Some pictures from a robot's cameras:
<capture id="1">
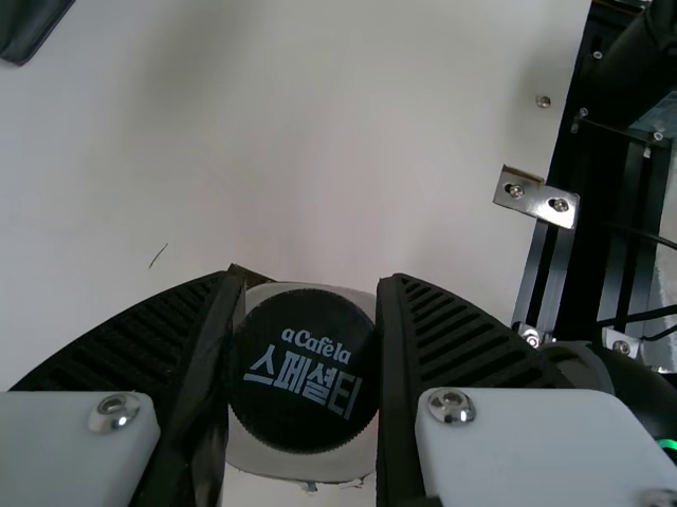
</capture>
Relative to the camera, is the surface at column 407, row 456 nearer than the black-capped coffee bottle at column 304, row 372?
Yes

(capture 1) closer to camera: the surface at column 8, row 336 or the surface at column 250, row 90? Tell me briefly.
the surface at column 8, row 336

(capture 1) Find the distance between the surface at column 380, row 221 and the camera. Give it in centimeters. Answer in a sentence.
It's about 33.9 centimeters away.

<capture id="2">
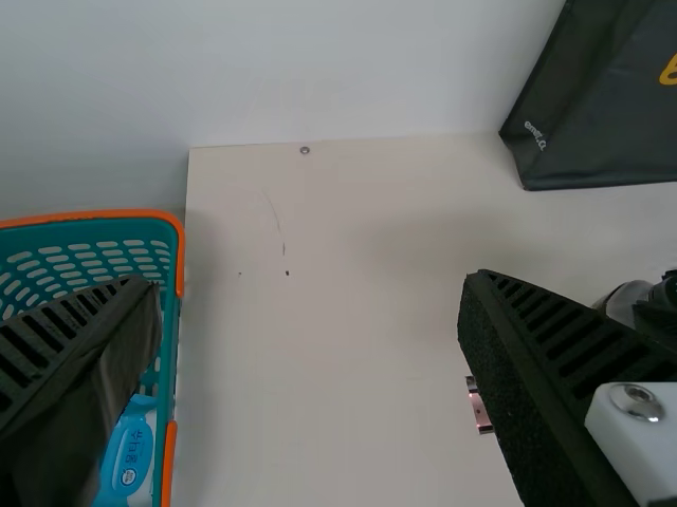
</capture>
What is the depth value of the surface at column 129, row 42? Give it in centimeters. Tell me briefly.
46.2 centimeters from the camera.

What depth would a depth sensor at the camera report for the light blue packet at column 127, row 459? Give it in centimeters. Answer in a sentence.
Its depth is about 47.0 centimeters.

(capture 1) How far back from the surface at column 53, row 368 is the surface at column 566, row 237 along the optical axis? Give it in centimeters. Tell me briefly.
Looks like 26.7 centimeters.

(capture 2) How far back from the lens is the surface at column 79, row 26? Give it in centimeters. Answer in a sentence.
I'd say 44.1 centimeters.

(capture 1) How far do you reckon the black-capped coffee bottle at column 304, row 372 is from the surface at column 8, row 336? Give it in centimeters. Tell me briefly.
Best guess: 31.3 centimeters.

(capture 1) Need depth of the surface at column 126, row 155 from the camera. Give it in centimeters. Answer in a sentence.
The depth is 34.7 centimeters.

